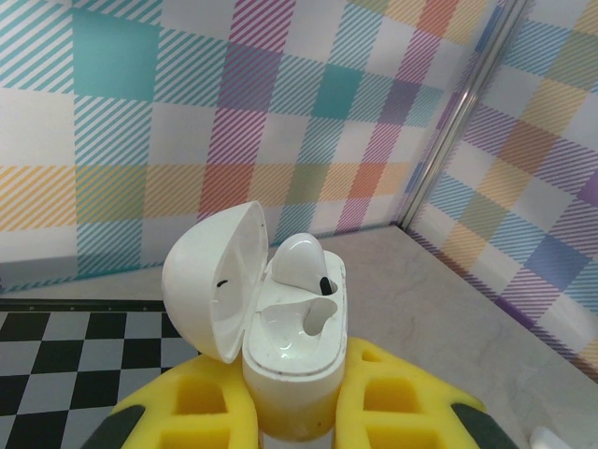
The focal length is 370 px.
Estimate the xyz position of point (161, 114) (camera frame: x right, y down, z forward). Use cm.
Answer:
(-17.2, -14.4, 47.5)

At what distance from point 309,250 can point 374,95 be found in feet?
2.172

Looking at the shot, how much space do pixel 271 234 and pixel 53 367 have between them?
1.430ft

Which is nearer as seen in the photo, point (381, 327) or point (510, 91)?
point (381, 327)

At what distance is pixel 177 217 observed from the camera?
57.9 centimetres

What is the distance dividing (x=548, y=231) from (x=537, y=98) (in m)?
0.274

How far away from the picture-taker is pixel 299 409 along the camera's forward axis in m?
0.065

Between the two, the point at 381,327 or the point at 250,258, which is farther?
the point at 381,327

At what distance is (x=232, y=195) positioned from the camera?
0.620 m

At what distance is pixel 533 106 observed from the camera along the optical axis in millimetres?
750

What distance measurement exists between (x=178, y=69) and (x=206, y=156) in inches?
5.20

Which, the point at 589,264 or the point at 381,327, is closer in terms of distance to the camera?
the point at 381,327

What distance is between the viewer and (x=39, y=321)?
39.8 cm

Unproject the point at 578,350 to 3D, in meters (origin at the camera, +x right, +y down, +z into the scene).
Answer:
(0.575, 0.251, 0.733)

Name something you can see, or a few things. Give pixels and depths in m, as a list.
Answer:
- charging case (294, 352): 0.069 m

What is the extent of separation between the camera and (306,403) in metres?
0.065

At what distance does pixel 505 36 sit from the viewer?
0.755 metres

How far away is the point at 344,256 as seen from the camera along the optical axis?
76.2cm
